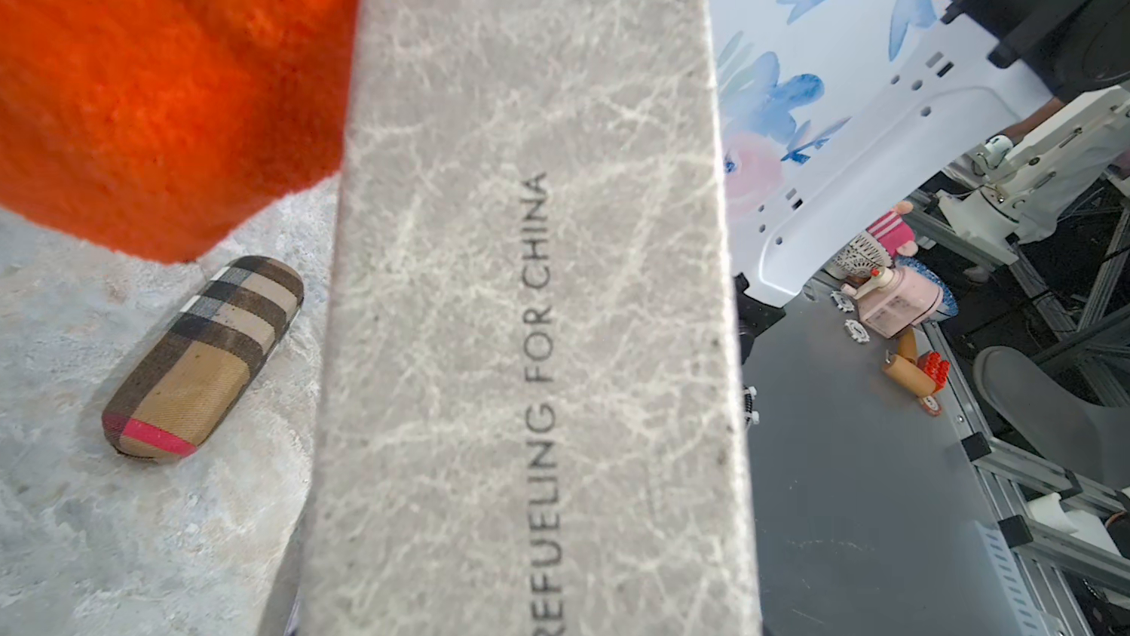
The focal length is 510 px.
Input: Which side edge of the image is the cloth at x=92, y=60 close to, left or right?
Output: left
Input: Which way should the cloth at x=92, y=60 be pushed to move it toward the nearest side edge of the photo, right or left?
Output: left
